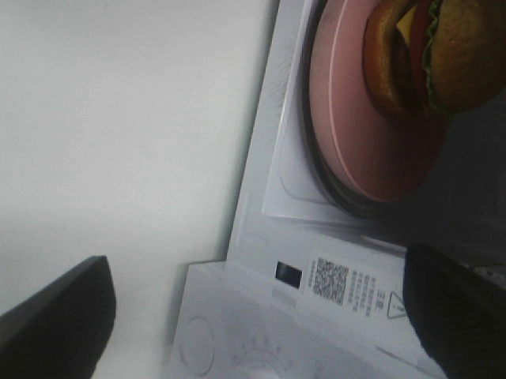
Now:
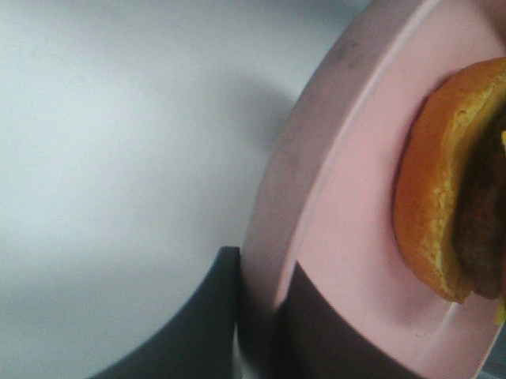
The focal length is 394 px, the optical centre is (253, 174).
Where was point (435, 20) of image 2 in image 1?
out of view
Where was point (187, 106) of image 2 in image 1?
[83, 38]
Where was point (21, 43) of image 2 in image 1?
out of view
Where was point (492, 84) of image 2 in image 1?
out of view
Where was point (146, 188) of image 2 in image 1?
[50, 115]
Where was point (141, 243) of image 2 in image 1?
[53, 165]
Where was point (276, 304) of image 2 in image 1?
moved
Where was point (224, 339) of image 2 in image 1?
on the gripper
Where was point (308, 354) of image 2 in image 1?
on the gripper
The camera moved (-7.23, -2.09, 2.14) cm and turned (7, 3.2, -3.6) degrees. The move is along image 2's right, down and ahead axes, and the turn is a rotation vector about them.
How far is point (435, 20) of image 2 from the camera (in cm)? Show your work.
Same point in image 1: out of view, so can't triangulate
Estimated depth ~ 12.6 cm
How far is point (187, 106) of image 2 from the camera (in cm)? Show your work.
Same point in image 1: (83, 38)
Lens distortion: small
With the camera's turn undone = (83, 38) rotated by (-7, -3.2, 3.6) degrees = (70, 76)
Disparity in x = 70 - 187 = -117 px
Pixels from centre = 70 - 253 = -183 px
Depth = (focal length * move right - pixels from centre * move ahead) / disparity = (394 * (-7.23) - (-183) * 2.14) / (-117) = (-2848.62 - (-391.62)) / (-117) = -2457 / (-117) = 21.0 cm
